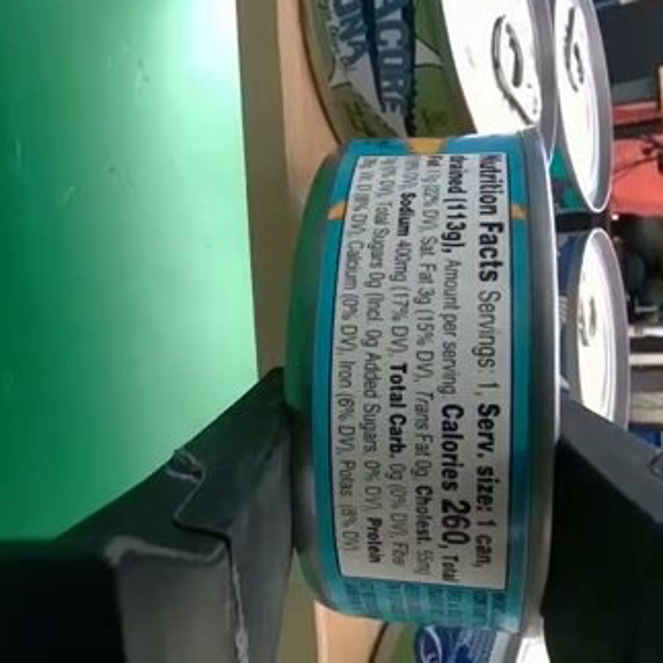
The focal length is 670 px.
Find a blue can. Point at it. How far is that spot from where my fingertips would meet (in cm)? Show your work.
Where the fingertips would meet: at (410, 402), depth ≈ 10.9 cm
Blue can: at (421, 376), depth ≈ 8.1 cm
Forward = object depth − fingertip depth = 8.1 − 10.9 = -2.8 cm
Right of the fingertips ≈ -0.1 cm
Down from the fingertips ≈ -0.8 cm
Total distance = √(forward² + right² + down²) = √((-2.8)² + (-0.1)² + (-0.8)²) = 2.9 cm
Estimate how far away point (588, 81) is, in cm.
25.4
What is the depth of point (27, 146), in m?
0.248
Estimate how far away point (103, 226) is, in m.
0.276
